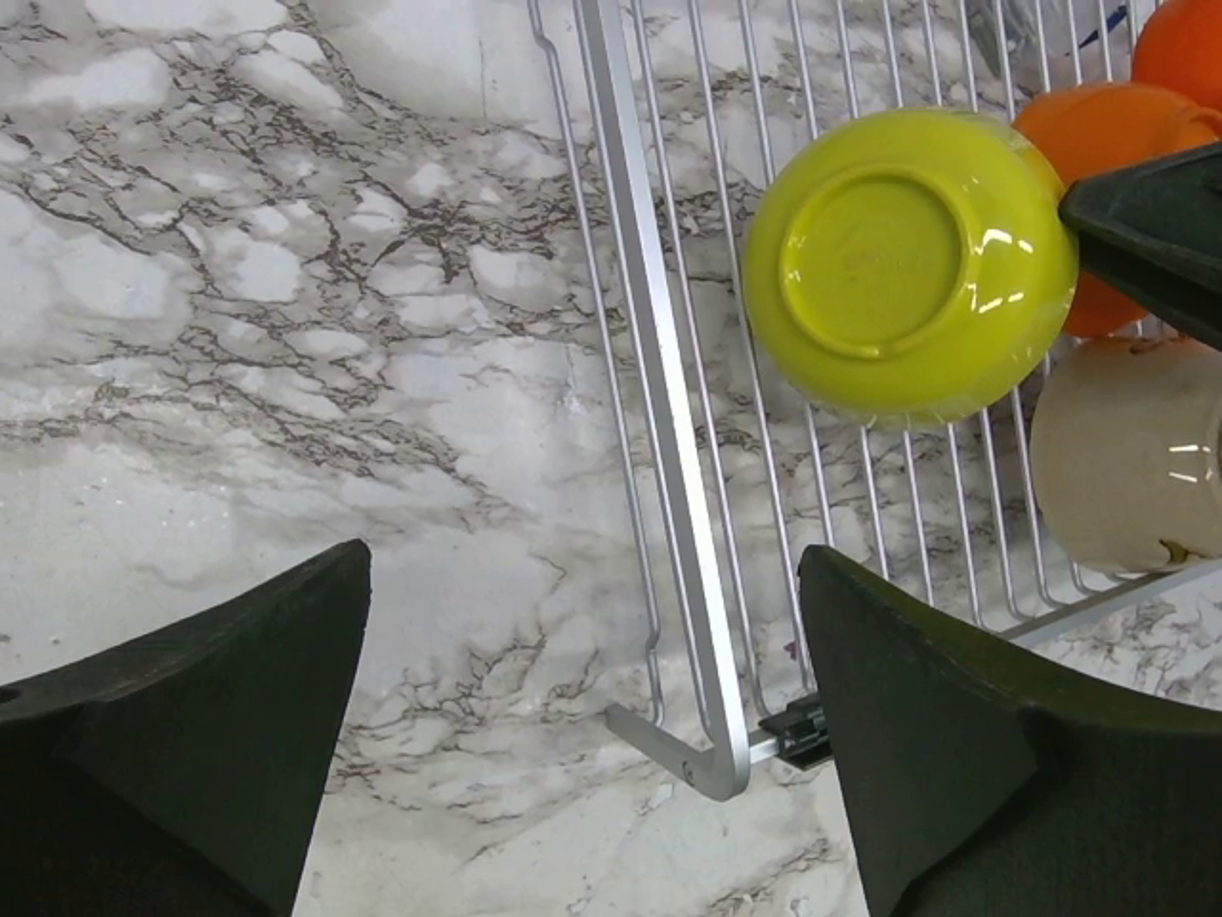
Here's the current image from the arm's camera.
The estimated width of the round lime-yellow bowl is 10.5 centimetres.
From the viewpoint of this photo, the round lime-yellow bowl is 22.5 centimetres away.
